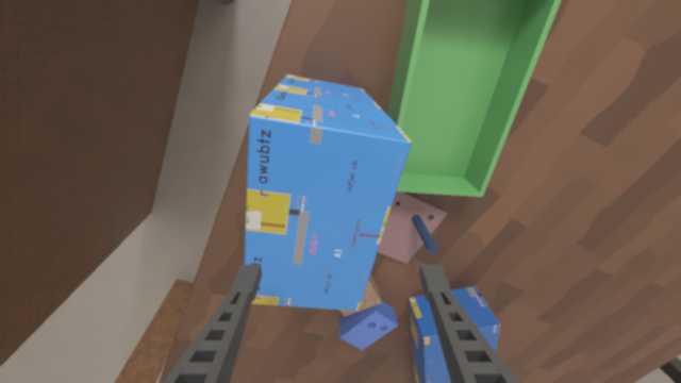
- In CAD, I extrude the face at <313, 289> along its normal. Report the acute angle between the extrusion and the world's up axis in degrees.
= 0
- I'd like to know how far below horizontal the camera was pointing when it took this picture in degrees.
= 61
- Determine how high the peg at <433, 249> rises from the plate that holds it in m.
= 0.061
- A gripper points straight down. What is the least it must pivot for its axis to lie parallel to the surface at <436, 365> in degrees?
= 90
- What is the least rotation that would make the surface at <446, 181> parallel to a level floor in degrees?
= 89
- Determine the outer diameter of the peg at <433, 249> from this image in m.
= 0.012
